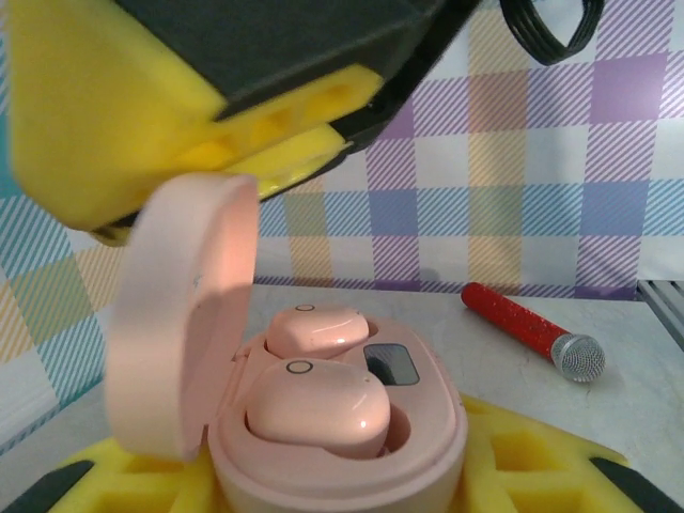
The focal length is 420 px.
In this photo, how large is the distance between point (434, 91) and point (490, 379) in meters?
0.458

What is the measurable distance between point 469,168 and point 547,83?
16.6 centimetres

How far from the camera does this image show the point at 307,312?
0.283 feet

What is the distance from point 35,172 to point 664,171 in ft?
2.554

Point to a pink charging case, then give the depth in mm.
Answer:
(344, 486), 48 mm

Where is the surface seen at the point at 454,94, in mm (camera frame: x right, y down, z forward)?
(191, -263, 673)

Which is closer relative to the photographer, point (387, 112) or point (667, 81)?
point (387, 112)

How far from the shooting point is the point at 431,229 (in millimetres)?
762

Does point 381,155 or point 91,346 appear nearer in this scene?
point 91,346

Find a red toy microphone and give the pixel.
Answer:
[524, 326]

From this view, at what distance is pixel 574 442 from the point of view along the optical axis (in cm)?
6.6

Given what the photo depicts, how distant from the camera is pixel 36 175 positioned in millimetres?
65

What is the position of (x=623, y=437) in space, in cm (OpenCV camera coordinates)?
(26.5, 16.6, 38.2)

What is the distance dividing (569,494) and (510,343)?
53.3 cm

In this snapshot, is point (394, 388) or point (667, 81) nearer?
point (394, 388)

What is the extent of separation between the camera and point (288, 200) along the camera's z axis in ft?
2.738

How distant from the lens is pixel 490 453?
0.063 meters

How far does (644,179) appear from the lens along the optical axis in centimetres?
62.9

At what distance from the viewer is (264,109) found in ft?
0.198
